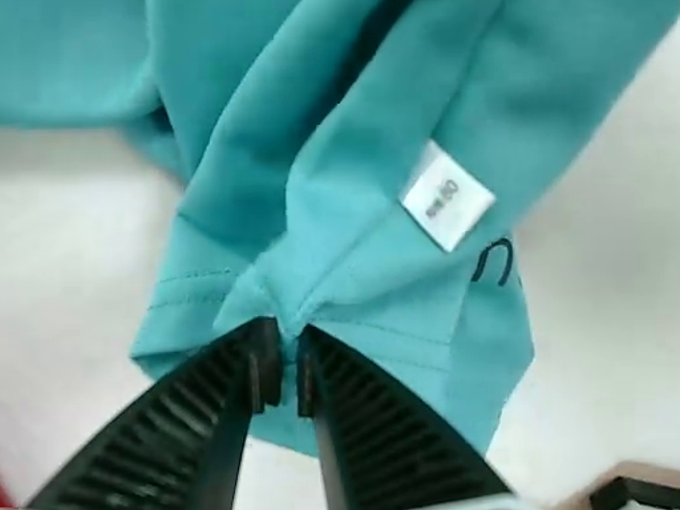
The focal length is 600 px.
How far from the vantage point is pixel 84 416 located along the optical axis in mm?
212

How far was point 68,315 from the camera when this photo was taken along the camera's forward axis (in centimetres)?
19.8

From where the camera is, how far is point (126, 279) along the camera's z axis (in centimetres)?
19.3

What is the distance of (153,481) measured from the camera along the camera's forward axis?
85mm

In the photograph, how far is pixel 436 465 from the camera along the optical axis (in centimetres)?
8.9

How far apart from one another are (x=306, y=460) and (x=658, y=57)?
166mm

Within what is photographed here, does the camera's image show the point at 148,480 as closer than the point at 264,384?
Yes

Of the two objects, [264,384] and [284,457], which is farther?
[284,457]

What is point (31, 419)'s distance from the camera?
21.3cm

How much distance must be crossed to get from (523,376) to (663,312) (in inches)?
1.81

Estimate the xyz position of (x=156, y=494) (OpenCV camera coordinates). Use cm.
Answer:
(-2.5, 3.3, 8.2)

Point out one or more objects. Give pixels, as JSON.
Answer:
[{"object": "small white label", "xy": [448, 197]}]

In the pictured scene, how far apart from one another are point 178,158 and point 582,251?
12.4 cm

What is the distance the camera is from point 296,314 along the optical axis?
0.443 ft

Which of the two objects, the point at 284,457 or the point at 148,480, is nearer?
the point at 148,480

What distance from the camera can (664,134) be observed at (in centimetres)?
17.2

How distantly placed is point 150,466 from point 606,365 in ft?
0.516

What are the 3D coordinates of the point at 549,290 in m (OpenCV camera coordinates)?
(0.064, 0.011, 0.188)
